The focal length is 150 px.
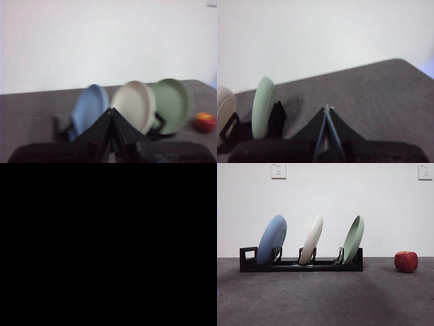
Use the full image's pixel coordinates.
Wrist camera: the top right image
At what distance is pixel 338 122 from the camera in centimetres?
10.1

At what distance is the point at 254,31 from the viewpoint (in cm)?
69.3

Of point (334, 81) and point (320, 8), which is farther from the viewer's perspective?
point (334, 81)

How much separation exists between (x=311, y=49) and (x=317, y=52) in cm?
3.4

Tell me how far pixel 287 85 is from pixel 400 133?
580mm

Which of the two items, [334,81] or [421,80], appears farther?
[334,81]

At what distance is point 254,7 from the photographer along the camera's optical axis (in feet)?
2.126

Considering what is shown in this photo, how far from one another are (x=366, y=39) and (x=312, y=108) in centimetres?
43.2

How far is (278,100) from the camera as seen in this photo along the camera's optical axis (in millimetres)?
698

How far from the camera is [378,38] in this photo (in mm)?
757

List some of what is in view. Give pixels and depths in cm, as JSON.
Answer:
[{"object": "green plate", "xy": [263, 107], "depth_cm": 40.1}]

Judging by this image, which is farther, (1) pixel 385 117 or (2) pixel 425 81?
(2) pixel 425 81

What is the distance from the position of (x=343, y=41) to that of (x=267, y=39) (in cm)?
35.8

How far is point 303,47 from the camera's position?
0.748m

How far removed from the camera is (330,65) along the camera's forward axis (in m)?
0.809

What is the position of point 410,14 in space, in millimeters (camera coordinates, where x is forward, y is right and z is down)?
(711, 381, -310)

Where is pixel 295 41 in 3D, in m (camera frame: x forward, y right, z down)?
(0.732, -0.156, -0.187)

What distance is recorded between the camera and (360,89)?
25.47 inches
